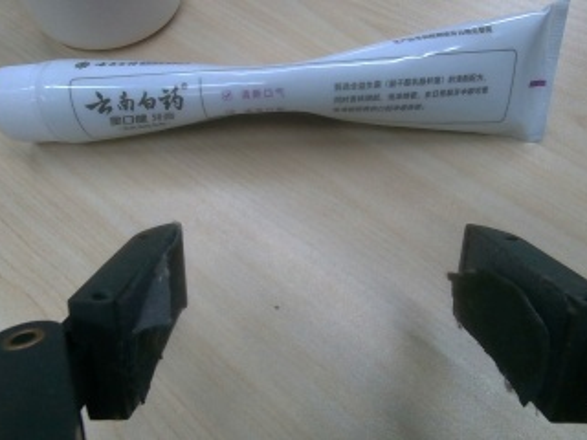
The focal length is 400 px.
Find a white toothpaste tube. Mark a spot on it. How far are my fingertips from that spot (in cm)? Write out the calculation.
Where the fingertips would meet: pixel (315, 243), depth ≈ 11.2 cm
White toothpaste tube: pixel (457, 77), depth ≈ 13.1 cm
Forward = object depth - fingertip depth = 13.1 - 11.2 = 1.9 cm
Right of the fingertips ≈ 4.9 cm
Down from the fingertips ≈ -5.3 cm
Straight-line distance = √(forward² + right² + down²) = √(1.9² + 4.9² + (-5.3)²) = 7.5 cm
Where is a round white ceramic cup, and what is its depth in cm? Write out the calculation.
Position in the image: (88, 22)
Edge pixels: (39, 24), (164, 24)
Size in the image = 164 - 39 = 125 px
Actual size ≈ 5.3 cm
Distance from the camera = focal length × actual size / size in the image = 400 × 5.3 / 125 = 17.0 cm
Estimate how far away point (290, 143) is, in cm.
15.4
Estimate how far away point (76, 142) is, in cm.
14.7
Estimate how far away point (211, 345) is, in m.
0.119
